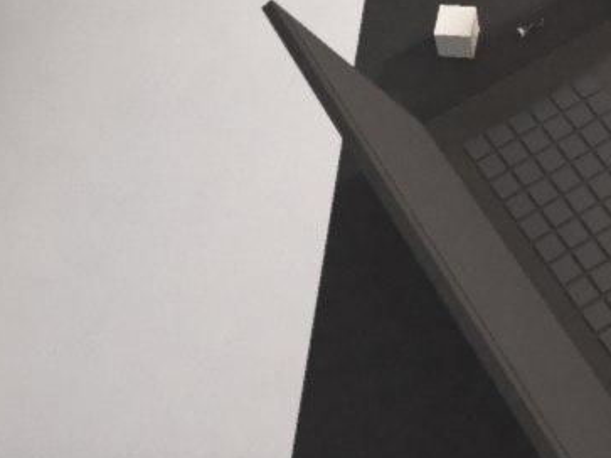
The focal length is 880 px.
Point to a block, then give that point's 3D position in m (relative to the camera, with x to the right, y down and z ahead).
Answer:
[456,31], at (0.116, -0.152, 0.659)

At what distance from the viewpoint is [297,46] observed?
46.7 centimetres

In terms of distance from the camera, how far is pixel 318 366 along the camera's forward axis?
1.988ft

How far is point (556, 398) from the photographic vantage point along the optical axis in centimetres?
40.3

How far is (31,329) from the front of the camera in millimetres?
1467

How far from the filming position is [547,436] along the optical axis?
0.350 metres
